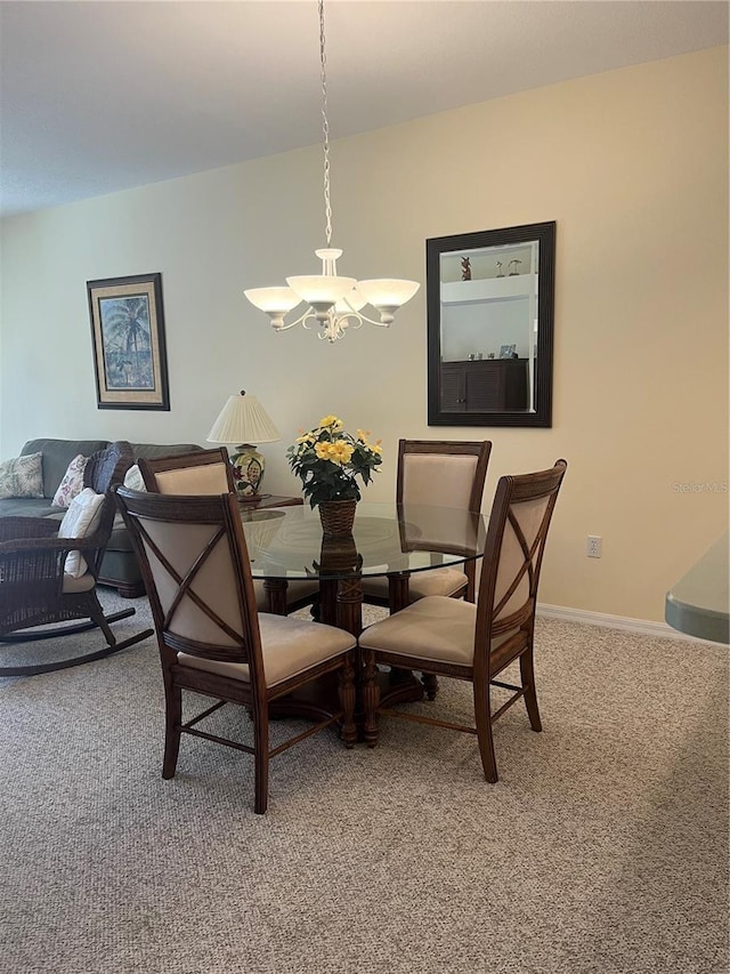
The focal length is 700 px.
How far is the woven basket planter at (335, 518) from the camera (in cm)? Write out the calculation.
Opposite edges: (317, 508), (356, 508)
Real span ≈ 15.0 cm
Span in the image = 356 - 317 = 39 px
Depth = focal length · real span / span in the image = 700 · 15.0 / 39 = 269.2 cm
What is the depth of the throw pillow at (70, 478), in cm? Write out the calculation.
Opposite edges: (85, 456), (61, 508)
Real span ≈ 39.8 cm
Span in the image = √((85 - 61)² + (508 - 456)²) = 57 px
Depth = focal length · real span / span in the image = 700 · 39.8 / 57 = 488.8 cm
